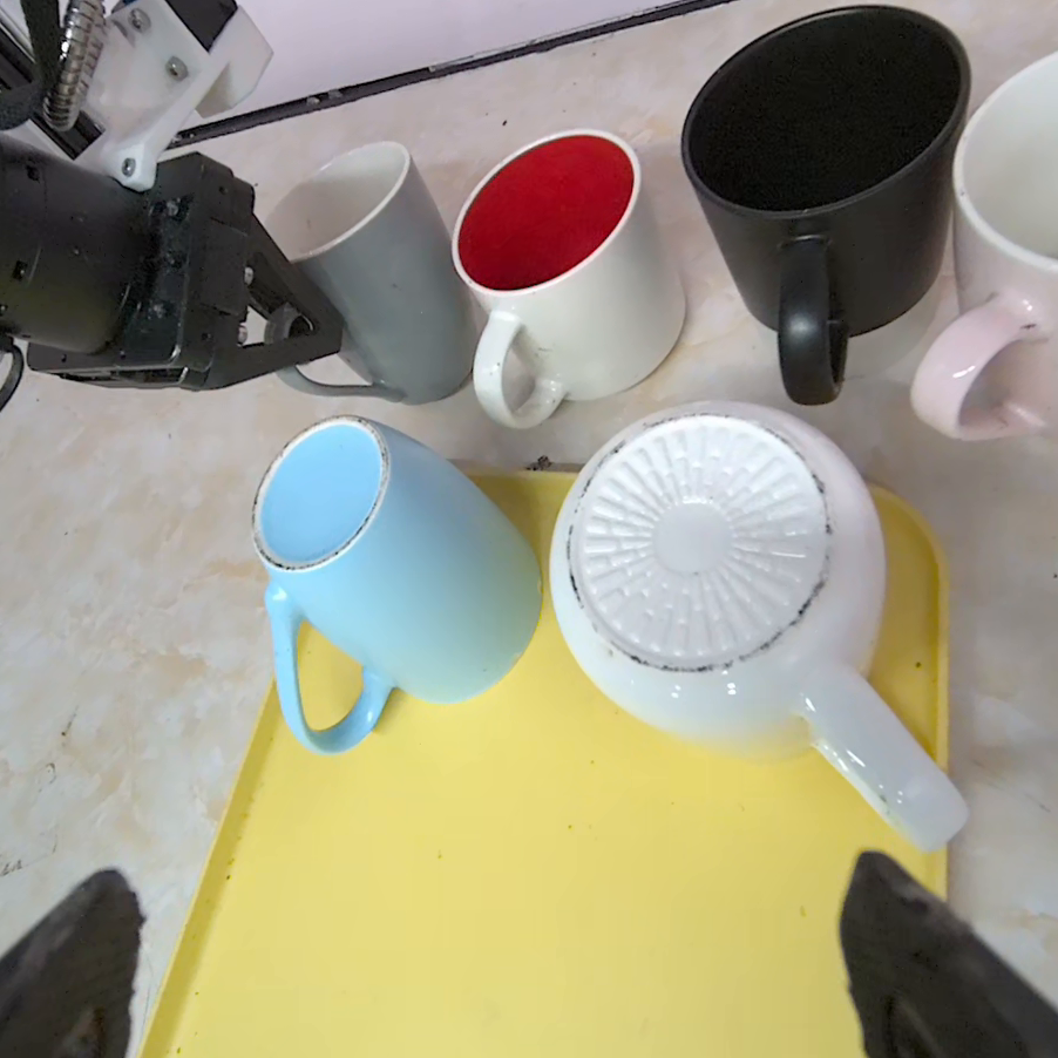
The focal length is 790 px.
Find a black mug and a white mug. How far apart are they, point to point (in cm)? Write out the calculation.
Black mug: pixel (819, 128), depth ~ 30.1 cm
White mug: pixel (569, 231), depth ~ 37.0 cm
Gap in the image plane ~ 9.1 cm
Depth gap = 37.0 - 30.1 = 6.9 cm
Distance = sqrt(gap in the image plane**2 + depth gap**2) = sqrt(9.1**2 + 6.9**2) = 11.4 cm
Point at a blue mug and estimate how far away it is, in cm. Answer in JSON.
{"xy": [390, 549], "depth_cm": 26.2}
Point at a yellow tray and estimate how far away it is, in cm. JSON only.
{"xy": [507, 974], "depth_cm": 27.2}
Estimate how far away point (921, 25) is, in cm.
25.6
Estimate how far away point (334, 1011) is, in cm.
29.1
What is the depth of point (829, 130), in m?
0.30
